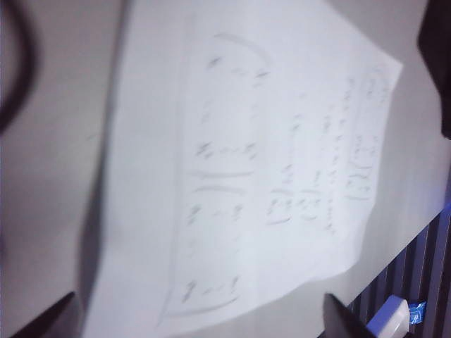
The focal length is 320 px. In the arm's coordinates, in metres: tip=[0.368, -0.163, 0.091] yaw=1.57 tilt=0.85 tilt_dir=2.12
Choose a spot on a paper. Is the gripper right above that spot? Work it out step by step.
Paper: pixel (282, 93)
Where the gripper would land: (108, 242)
Error right in the picture: about 0.115 m
Error up in the picture: about 0.076 m
Picture right, in the arm's axes = (cos(yaw), sin(yaw)) = (cos(1.57), sin(1.57)) = (0.001, 1.000)
Picture up, in the arm's axes = (-sin(yaw), cos(yaw)) = (-1.000, 0.001)
Move = error right * picture right + error up * picture up = 0.115 * (0.001, 1.000) + 0.076 * (-1.000, 0.001) = (-0.076, 0.115) m
Goal = tip + move = (0.368, -0.163) + (-0.076, 0.115) = (0.292, -0.048) m
Distance to move = sqrt((-0.076)^2 + 0.115^2) = 0.138 m
Lined up (within 0.02 m)? 0.138 >= 0.02, so no
